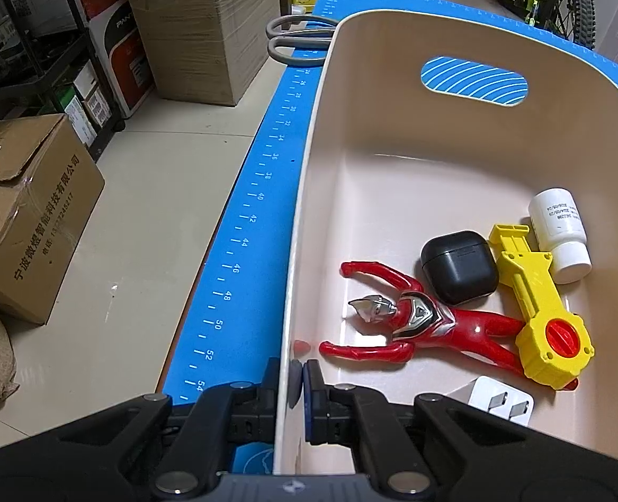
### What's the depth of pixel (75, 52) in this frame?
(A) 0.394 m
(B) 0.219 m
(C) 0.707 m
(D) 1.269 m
C

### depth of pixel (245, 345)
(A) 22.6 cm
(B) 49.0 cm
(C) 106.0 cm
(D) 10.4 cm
A

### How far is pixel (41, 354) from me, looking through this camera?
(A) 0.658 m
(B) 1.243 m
A

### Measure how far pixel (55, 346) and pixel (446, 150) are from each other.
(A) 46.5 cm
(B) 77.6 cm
B

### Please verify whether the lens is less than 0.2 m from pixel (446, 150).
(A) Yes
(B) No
B

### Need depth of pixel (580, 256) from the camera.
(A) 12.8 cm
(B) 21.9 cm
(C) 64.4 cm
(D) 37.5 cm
B

